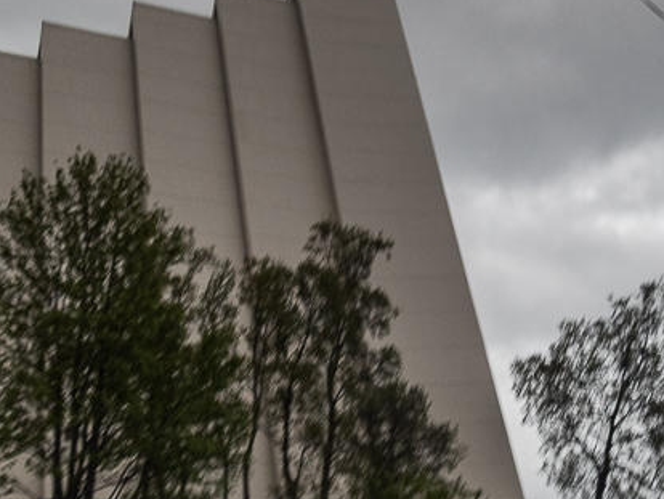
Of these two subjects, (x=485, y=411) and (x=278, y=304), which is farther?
(x=485, y=411)

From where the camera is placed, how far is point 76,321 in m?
20.9

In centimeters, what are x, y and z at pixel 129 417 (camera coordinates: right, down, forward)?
(-358, 303, 2115)

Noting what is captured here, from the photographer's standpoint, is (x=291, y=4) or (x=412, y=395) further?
(x=291, y=4)

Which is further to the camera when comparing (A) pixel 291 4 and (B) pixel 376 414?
(A) pixel 291 4

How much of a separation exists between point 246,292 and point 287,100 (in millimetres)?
24619

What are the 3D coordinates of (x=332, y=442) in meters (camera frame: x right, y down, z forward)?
(0.06, 5.67, 33.91)

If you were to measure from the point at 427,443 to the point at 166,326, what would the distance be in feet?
52.1

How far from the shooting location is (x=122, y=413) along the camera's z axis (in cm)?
2122

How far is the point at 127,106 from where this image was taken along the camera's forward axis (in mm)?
57308

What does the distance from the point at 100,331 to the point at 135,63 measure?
38.9m

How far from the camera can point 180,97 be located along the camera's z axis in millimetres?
56522

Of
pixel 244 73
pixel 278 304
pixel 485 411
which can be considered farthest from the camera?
pixel 244 73

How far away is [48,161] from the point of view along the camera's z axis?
54144mm

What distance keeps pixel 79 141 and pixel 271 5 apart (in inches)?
506

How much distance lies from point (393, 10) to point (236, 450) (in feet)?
98.2

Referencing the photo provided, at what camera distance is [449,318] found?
48.4 m

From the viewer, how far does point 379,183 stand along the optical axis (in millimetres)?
52539

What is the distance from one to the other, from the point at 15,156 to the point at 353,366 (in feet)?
86.2

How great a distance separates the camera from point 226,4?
59649 millimetres

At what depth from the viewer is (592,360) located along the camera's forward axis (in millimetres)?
47605

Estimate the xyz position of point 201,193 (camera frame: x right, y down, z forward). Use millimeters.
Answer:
(-5738, -2501, 52667)

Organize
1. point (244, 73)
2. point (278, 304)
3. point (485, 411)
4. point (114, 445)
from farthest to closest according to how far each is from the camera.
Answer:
point (244, 73)
point (485, 411)
point (278, 304)
point (114, 445)
